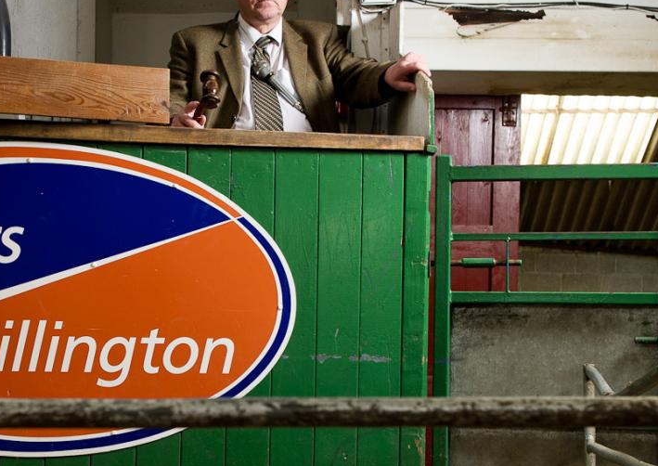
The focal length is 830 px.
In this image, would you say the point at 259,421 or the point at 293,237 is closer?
the point at 259,421

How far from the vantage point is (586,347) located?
354 cm

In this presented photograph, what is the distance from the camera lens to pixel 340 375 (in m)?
2.82

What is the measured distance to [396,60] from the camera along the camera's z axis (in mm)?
3514

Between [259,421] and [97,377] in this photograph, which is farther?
[97,377]

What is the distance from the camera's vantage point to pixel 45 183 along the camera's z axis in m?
2.59

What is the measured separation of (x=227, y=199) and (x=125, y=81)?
497 mm

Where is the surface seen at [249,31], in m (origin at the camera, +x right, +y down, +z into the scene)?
(-0.33, -0.79, 3.40)

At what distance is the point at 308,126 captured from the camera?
336 centimetres

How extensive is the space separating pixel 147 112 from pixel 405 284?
1.04m

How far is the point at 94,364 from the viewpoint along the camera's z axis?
2.54m

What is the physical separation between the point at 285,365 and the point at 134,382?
0.51m

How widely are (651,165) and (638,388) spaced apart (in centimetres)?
124

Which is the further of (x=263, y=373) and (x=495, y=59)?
(x=495, y=59)

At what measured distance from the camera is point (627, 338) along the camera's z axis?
3.55 metres

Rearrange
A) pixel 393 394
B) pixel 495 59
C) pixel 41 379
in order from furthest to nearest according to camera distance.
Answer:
pixel 495 59 > pixel 393 394 > pixel 41 379

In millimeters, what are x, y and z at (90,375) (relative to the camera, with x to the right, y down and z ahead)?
(-759, 452, 2532)

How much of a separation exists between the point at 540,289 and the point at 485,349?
4778 mm

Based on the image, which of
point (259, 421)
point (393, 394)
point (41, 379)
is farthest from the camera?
point (393, 394)

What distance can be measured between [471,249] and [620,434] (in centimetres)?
129

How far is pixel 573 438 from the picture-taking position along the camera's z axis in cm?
347

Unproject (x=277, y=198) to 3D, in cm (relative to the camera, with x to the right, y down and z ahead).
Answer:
(-18, -11, 282)

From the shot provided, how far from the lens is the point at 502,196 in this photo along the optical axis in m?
4.63
